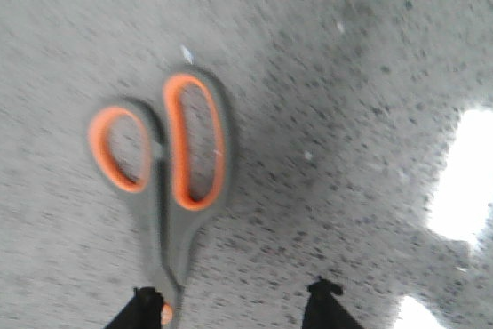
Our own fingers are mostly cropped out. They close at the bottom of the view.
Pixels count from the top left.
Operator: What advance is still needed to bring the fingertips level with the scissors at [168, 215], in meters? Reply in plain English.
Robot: The remaining forward travel before the fingers are even with the scissors at [168, 215] is 0.097 meters.
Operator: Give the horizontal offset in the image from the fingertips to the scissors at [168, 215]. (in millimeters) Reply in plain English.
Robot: Taken left-right from the claw, the scissors at [168, 215] is located 30 millimeters to the left.
